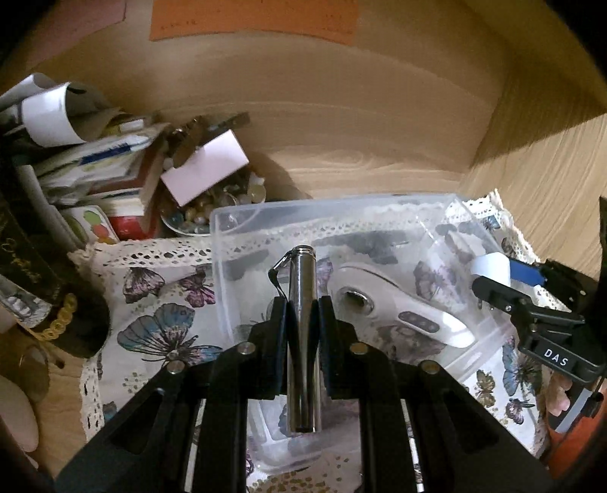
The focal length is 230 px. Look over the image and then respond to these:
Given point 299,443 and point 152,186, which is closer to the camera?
point 299,443

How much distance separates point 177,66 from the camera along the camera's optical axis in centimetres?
14.9

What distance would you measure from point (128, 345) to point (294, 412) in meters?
0.143

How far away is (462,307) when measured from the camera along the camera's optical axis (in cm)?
21.1

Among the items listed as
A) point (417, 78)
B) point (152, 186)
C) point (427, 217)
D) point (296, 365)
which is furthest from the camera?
point (427, 217)

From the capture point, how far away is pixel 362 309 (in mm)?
176

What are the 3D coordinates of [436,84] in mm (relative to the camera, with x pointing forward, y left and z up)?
(228, -186, 223)

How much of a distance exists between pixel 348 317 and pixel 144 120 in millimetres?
247

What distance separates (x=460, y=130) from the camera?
29.6cm

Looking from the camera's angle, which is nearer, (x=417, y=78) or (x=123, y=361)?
(x=123, y=361)

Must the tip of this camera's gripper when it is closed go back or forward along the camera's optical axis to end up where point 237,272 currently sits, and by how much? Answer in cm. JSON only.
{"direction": "forward", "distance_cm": 7.6}

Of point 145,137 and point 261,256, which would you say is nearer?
point 145,137

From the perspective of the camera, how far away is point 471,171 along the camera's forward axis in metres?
0.363

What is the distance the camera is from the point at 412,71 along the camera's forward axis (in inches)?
8.26

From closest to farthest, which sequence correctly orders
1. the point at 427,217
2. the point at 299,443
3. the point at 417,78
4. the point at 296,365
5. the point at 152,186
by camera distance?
1. the point at 296,365
2. the point at 299,443
3. the point at 152,186
4. the point at 417,78
5. the point at 427,217

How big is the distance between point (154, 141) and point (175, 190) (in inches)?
1.95

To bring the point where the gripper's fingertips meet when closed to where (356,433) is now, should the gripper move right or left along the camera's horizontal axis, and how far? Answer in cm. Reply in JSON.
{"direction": "right", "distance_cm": 3.9}

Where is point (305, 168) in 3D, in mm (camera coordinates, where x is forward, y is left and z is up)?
(289, -3, 98)

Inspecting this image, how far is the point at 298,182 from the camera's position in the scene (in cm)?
30.1

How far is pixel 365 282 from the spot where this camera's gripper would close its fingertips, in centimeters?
6.2

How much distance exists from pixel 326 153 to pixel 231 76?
152mm

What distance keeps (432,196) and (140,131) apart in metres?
0.283

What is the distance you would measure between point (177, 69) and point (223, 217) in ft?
0.534

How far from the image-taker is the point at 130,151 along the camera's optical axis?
11.2cm

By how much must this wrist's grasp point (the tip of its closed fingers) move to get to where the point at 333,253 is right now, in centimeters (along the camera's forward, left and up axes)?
(10.9, -3.2, 2.6)

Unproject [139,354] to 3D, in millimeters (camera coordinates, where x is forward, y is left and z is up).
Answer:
(132, 127, -85)

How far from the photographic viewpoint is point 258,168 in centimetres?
26.7
